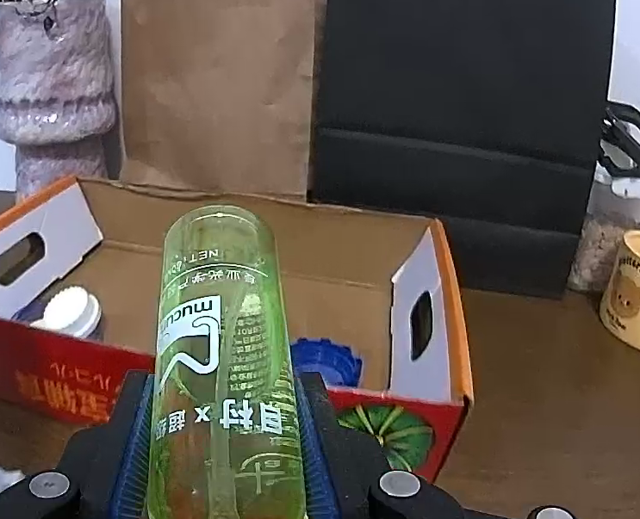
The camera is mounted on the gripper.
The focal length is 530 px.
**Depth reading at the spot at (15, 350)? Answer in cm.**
25 cm

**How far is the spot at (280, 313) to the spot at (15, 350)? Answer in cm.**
20 cm

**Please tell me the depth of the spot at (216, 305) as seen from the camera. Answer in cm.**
11 cm

